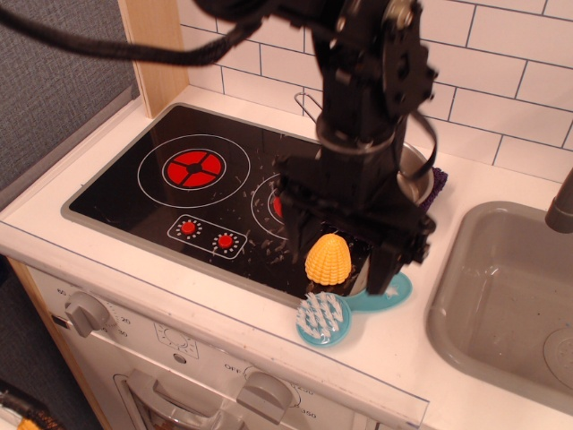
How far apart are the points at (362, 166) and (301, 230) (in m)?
0.081
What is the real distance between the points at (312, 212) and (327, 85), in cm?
9.7
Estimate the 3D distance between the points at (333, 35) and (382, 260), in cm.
14.6
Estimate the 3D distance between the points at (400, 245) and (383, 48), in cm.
11.6
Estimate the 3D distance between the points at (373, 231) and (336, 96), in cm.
8.8
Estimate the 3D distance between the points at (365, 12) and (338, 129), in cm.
7.5
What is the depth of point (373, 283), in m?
0.327
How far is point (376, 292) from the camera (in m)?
0.332
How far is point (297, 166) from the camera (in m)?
0.324
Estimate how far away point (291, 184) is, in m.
0.330
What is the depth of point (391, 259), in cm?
30.1
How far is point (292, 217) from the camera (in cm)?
33.5
